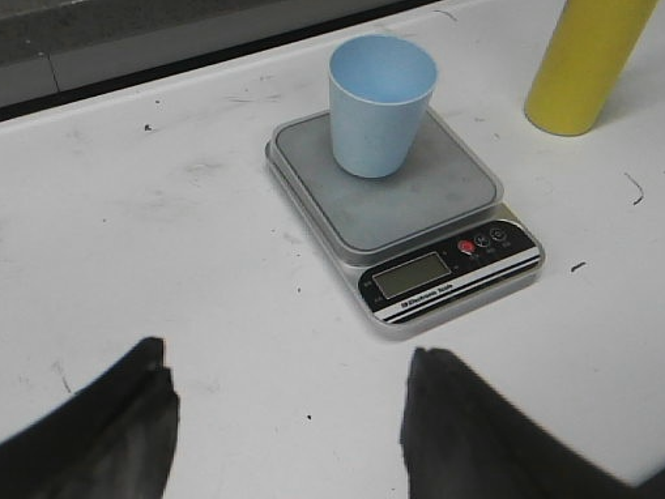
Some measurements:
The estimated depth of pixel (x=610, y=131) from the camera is 0.600 meters.
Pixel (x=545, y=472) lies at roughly 0.079 meters from the camera.
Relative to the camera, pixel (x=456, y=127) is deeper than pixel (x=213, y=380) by 0.173 meters.
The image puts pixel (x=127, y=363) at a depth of 0.104 meters.
